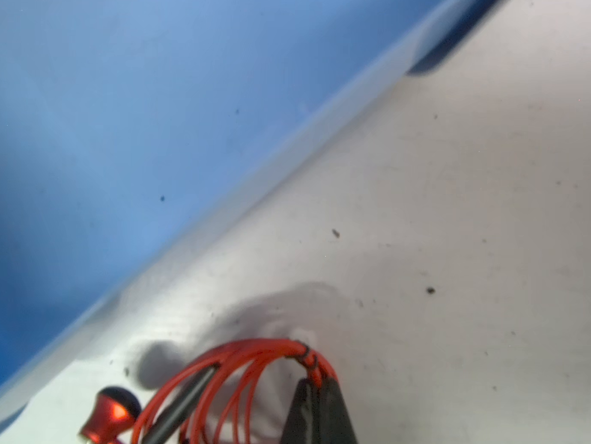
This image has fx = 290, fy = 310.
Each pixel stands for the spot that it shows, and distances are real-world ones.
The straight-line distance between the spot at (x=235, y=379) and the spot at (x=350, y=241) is 5.9 centimetres.
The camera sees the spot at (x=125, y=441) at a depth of 9.5 centimetres.
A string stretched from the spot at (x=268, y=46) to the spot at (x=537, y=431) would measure 15.9 centimetres.
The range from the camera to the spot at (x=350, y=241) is 9.9 centimetres.
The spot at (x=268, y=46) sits 9.4 centimetres from the camera.
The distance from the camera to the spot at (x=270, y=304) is 9.9 centimetres.
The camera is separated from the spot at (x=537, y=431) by 10.0 centimetres.
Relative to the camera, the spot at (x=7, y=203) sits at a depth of 9.4 centimetres.
